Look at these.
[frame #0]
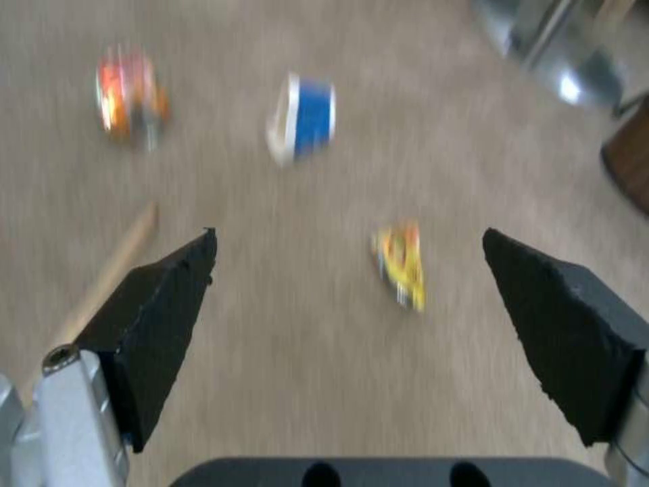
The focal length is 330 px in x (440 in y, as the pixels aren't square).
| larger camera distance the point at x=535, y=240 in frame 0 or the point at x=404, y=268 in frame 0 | the point at x=535, y=240 in frame 0 |
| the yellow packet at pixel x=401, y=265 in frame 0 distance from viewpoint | 0.504 m |
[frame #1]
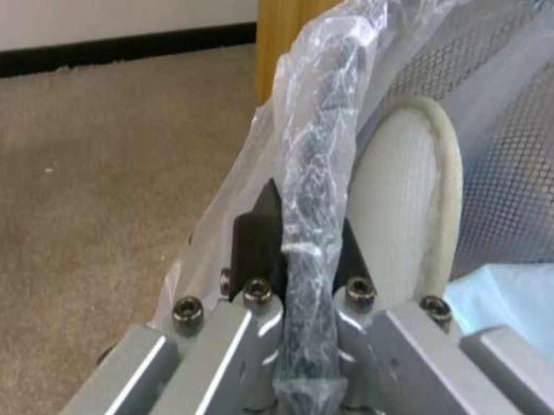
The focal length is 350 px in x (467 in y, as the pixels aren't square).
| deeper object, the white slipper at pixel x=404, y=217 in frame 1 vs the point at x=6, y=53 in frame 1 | the point at x=6, y=53 in frame 1 |
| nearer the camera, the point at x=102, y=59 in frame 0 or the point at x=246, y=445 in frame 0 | the point at x=246, y=445 in frame 0 |
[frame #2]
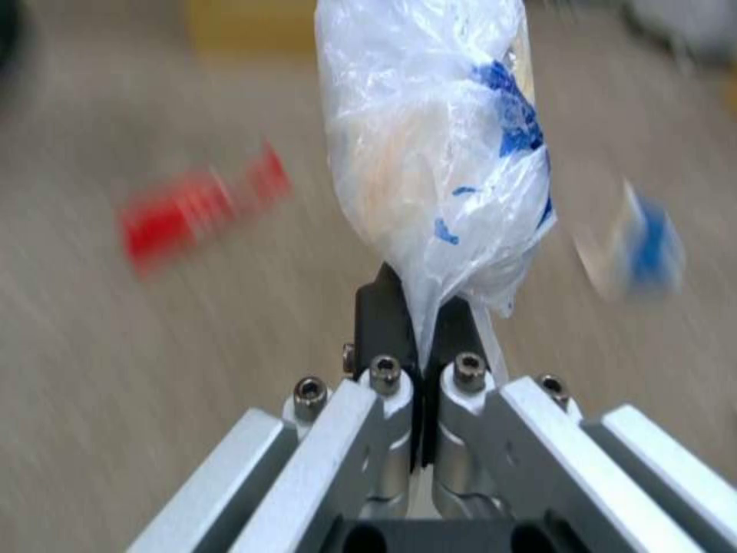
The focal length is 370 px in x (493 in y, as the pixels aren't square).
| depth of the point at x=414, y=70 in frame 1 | 0.164 m |
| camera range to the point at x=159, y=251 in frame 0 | 0.412 m |
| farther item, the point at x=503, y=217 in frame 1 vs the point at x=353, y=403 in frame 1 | the point at x=503, y=217 in frame 1 |
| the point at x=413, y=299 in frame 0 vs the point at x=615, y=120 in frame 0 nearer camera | the point at x=413, y=299 in frame 0 |
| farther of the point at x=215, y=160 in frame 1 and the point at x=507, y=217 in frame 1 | the point at x=215, y=160 in frame 1 |
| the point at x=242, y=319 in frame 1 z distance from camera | 0.085 m |
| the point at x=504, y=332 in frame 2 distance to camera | 0.432 m |
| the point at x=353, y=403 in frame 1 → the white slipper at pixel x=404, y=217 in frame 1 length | 0.074 m |
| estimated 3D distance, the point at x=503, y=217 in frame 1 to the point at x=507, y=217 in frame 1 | 0.002 m |
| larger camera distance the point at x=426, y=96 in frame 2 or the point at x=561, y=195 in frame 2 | the point at x=561, y=195 in frame 2 |
